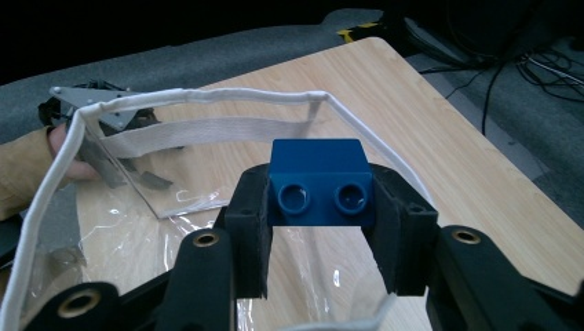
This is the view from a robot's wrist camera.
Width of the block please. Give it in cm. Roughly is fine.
3

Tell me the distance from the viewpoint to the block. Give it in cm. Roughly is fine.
9

